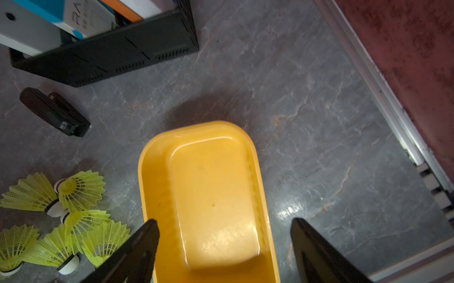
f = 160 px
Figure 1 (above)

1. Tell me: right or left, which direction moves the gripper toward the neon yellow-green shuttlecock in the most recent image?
left
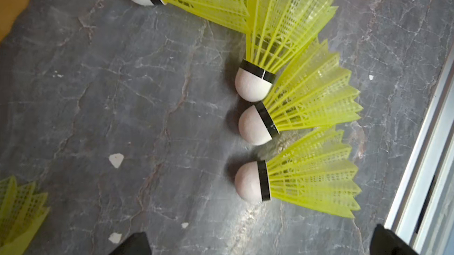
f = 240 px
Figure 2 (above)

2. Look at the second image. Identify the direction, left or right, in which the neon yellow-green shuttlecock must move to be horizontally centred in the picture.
left
